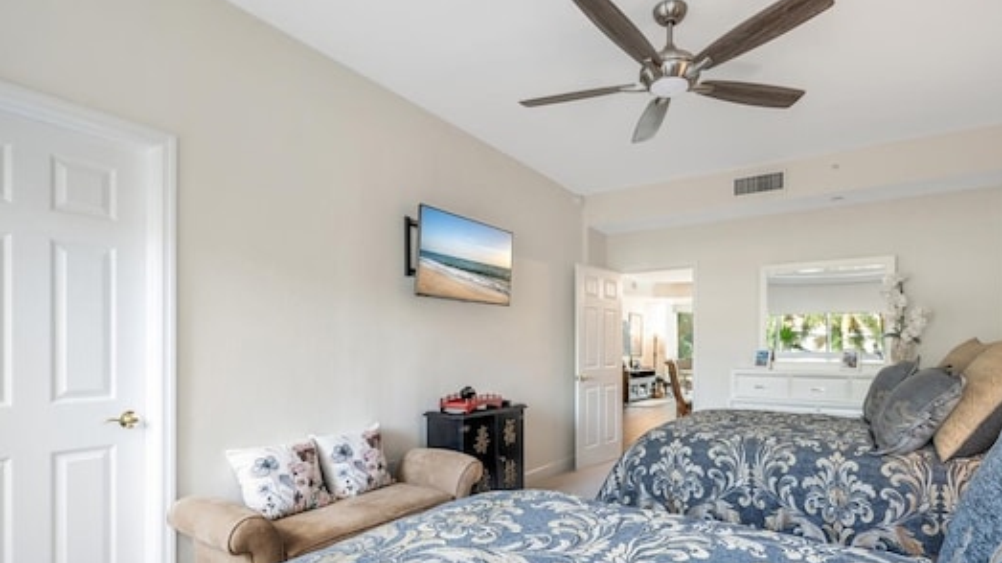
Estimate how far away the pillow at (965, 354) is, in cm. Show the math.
Edges: (945, 368), (977, 337)
True size ≈ 25.5 cm
Size in the image = √((977 - 945)² + (368 - 337)²) = 45 px
Focal length ≈ 510 px
Depth = focal length × true size / size in the image = 510 × 25.5 / 45 = 289.0 cm
